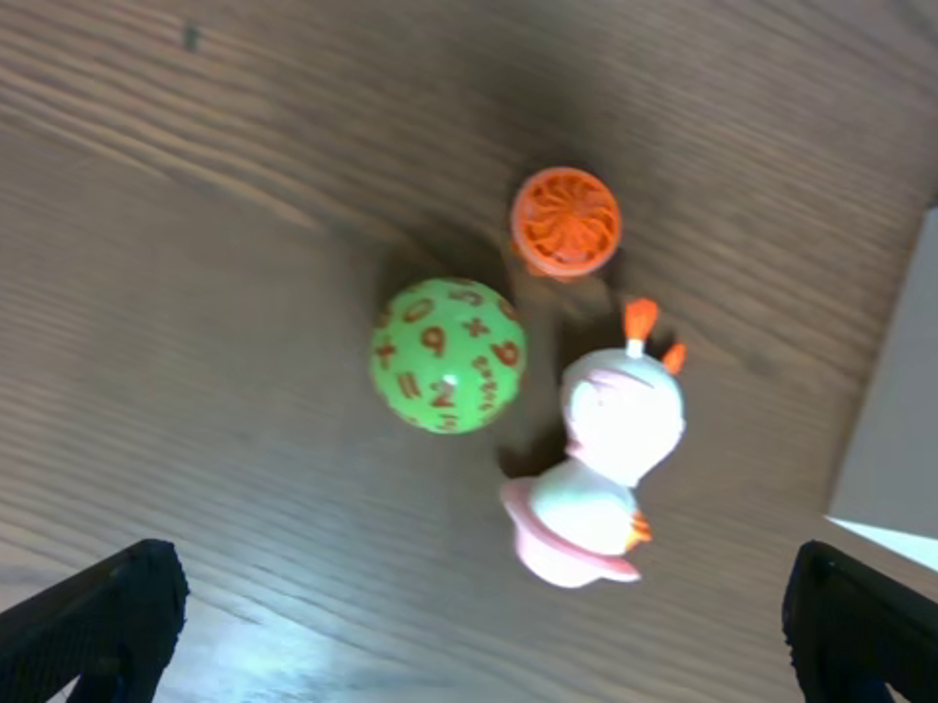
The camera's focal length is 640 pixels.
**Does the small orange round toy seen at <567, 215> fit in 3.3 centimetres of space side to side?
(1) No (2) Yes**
1

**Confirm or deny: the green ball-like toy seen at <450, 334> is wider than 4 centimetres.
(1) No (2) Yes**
2

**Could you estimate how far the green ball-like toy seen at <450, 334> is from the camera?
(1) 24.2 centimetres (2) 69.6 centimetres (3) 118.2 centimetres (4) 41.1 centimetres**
1

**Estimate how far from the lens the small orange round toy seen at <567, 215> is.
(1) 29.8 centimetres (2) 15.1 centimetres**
1

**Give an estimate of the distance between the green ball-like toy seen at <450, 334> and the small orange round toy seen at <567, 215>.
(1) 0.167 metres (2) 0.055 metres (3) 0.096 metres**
3

